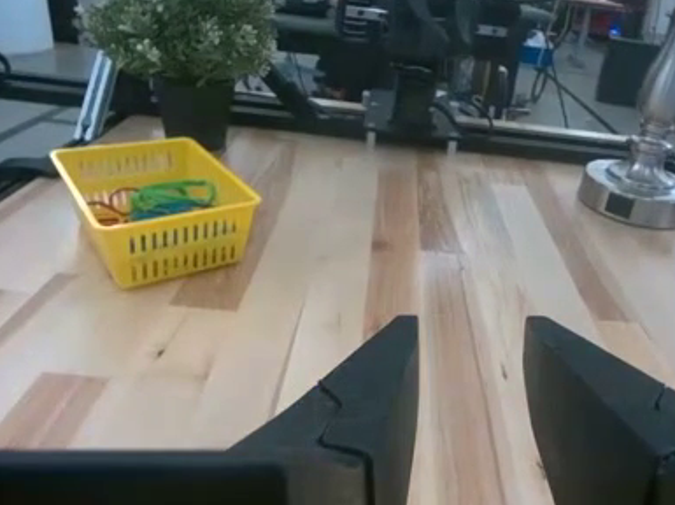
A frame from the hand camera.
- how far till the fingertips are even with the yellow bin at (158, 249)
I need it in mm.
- 266 millimeters along the approach axis.
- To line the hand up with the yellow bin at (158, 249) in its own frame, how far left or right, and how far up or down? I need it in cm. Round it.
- You'd move 19 centimeters to the left and 9 centimeters down.
